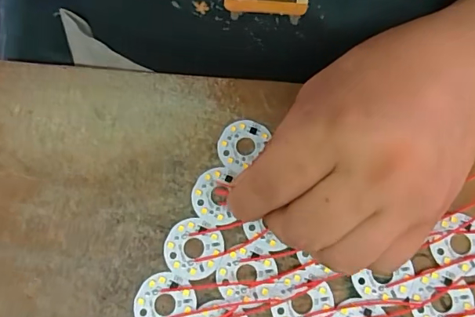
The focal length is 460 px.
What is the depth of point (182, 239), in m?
0.24
